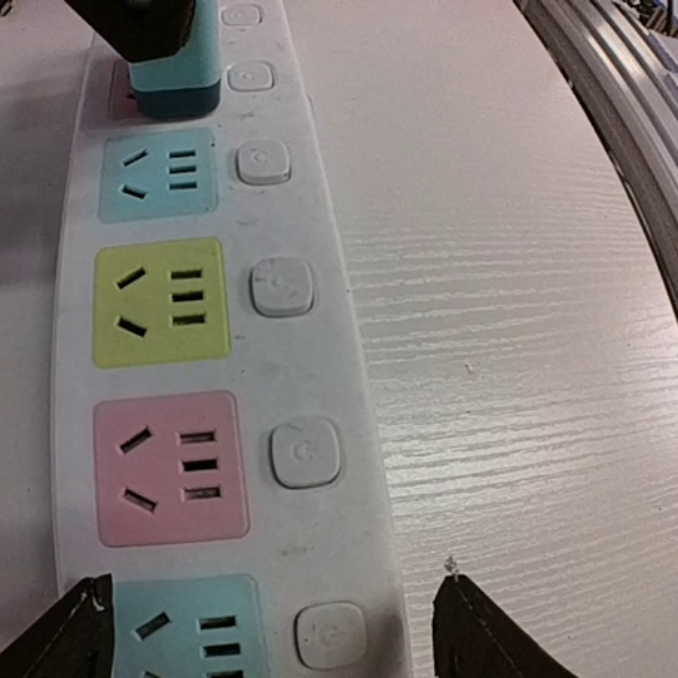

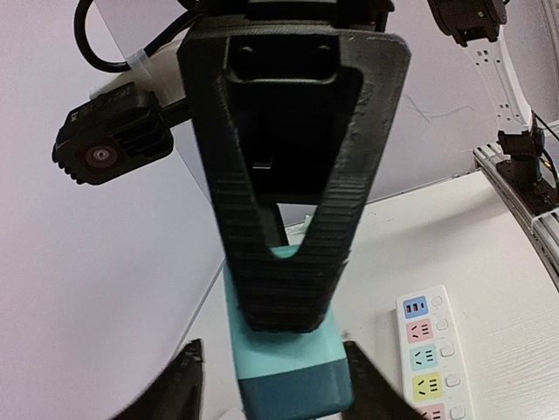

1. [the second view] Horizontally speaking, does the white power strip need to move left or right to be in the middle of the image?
left
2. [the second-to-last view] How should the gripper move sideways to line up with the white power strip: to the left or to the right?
left
